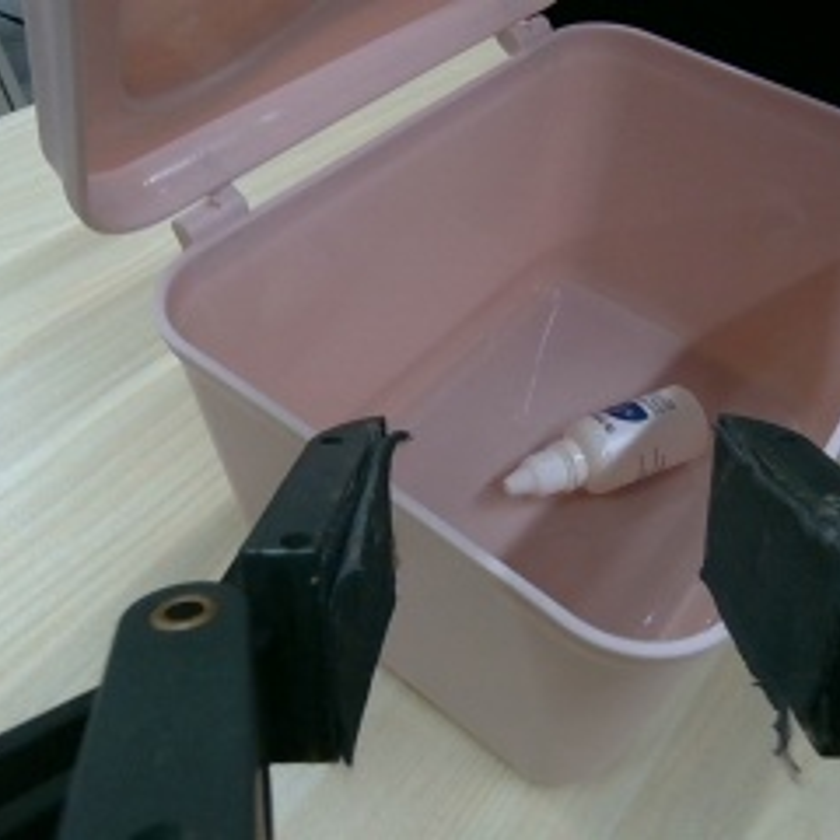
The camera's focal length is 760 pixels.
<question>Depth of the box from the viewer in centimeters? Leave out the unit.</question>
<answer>33.2</answer>
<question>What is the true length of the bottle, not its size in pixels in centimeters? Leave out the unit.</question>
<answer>8.9</answer>
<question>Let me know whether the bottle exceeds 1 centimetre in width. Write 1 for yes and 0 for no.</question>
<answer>1</answer>
